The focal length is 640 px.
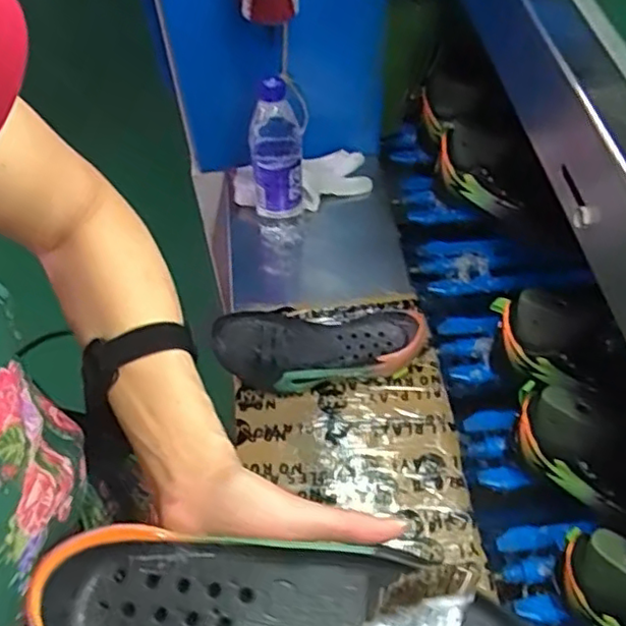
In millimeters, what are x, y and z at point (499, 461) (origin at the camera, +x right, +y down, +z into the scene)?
(212, 169, 716)

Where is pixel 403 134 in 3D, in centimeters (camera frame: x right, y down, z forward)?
(14.9, -29.0, 106.1)

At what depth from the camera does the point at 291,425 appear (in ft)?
2.358

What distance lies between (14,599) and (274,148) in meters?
0.631

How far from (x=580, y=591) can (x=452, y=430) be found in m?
0.205

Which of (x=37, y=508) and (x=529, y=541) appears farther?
(x=529, y=541)

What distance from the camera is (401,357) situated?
71.9 cm

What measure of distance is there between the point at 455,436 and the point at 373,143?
54.9 centimetres

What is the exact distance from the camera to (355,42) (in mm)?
917

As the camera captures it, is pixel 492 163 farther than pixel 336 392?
Yes

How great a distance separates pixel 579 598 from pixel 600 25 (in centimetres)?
48.8

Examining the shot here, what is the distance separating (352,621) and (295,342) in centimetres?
47.2

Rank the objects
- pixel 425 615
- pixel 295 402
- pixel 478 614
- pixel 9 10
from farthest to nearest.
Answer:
pixel 295 402, pixel 478 614, pixel 9 10, pixel 425 615

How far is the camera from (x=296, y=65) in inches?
38.40

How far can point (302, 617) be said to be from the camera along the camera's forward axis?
1.038 ft

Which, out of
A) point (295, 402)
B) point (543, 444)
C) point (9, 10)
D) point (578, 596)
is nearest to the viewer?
point (9, 10)

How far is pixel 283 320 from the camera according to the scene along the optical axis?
785 mm

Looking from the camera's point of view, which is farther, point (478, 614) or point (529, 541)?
point (529, 541)

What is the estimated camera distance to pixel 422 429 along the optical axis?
0.710 m

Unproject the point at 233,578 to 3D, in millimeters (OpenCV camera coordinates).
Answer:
(-41, 136, 321)

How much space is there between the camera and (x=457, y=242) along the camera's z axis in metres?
0.930

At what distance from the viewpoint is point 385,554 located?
0.316 metres

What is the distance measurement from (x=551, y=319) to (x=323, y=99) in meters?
0.520
